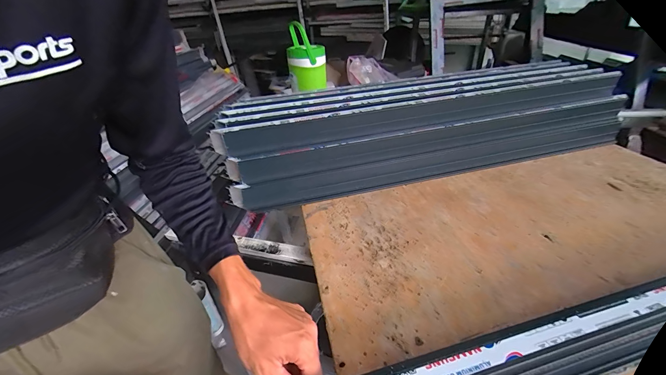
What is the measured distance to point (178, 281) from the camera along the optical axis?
19.89 inches

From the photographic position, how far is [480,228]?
20.96 inches

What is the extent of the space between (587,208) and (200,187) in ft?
2.30

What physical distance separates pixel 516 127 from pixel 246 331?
740mm

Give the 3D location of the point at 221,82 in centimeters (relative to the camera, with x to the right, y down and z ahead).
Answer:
(-94.5, -88.8, 243.0)

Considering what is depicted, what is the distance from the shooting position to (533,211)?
560 millimetres

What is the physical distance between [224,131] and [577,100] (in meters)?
0.86

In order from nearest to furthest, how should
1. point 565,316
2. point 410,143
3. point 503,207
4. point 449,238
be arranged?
point 565,316
point 449,238
point 503,207
point 410,143

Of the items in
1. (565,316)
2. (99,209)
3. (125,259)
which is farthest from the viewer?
(125,259)

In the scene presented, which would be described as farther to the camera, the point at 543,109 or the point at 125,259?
the point at 543,109

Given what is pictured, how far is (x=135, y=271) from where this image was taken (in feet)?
1.48

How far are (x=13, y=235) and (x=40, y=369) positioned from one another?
0.779ft

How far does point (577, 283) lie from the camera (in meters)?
0.42

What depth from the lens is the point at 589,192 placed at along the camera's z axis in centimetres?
59.7

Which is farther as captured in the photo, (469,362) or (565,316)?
(565,316)

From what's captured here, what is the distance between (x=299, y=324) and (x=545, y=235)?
0.46 metres

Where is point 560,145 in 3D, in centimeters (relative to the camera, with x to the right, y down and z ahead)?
(58.7, -10.8, 73.9)

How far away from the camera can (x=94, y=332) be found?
414 millimetres

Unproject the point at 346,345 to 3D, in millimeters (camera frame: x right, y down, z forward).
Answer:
(18, 207, 375)

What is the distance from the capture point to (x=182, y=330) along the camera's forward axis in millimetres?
505

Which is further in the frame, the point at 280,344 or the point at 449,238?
the point at 449,238

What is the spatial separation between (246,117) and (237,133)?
0.08 metres

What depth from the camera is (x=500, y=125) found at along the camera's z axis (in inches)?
27.49
